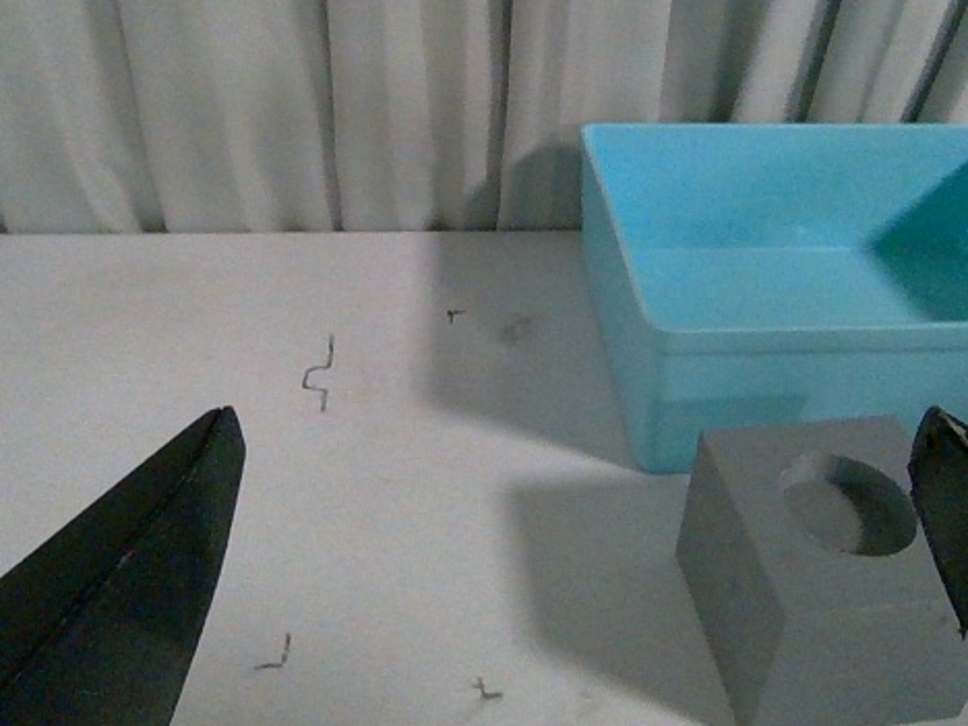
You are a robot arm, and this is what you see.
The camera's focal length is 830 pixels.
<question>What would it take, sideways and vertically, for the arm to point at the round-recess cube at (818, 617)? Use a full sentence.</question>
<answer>Lining the jaws up with the round-recess cube at (818, 617) requires a translation of 10.2 cm to the right and 17.5 cm down.</answer>
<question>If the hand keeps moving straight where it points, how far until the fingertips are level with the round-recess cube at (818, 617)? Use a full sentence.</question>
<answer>Looking down the gripper's axis, the fingertips are behind the round-recess cube at (818, 617) by 9.6 cm.</answer>
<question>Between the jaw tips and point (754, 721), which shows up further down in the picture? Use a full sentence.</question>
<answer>Point (754, 721) is further down in the picture.</answer>
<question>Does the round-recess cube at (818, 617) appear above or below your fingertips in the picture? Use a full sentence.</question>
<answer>In the picture, the round-recess cube at (818, 617) is below the fingertips.</answer>
